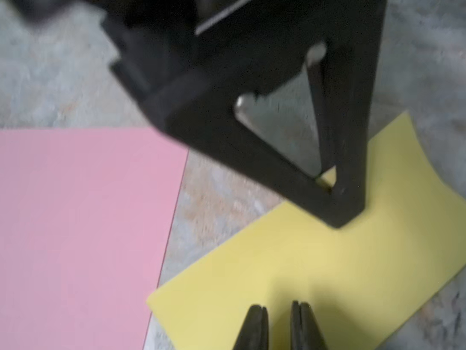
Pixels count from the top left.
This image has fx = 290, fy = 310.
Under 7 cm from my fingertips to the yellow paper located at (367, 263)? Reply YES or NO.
YES
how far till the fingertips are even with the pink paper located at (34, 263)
3.1 cm
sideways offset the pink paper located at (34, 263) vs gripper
10.7 cm to the left
